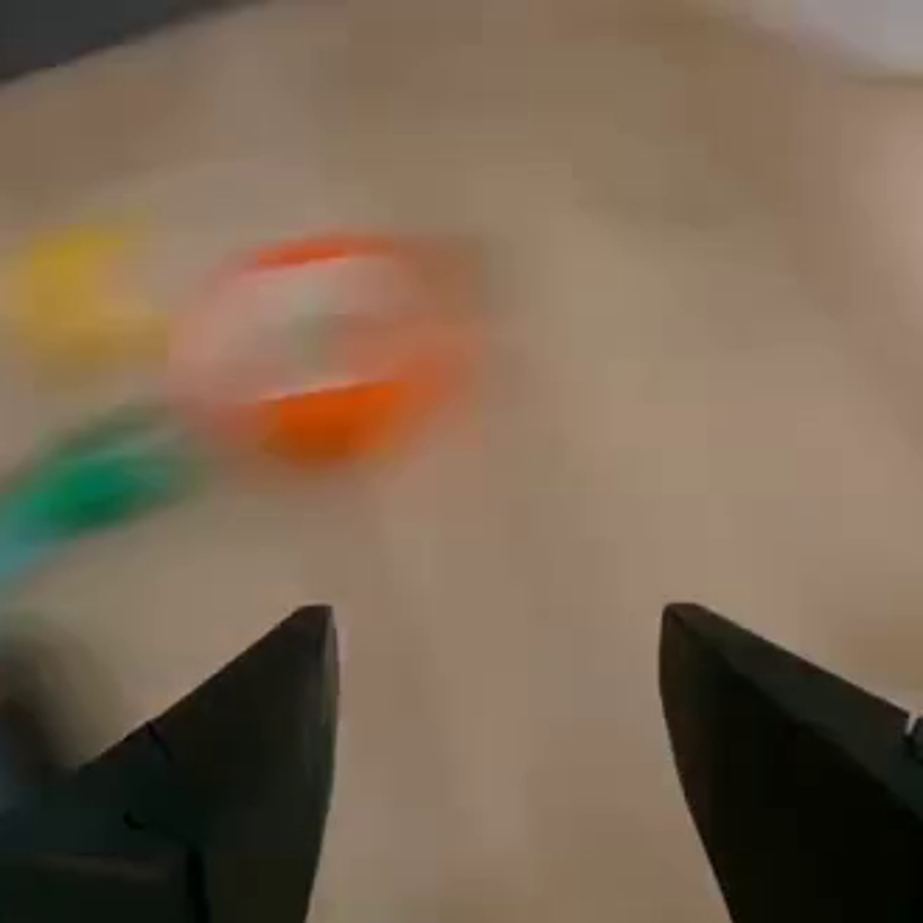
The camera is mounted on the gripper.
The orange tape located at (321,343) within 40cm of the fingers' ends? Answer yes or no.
Yes.

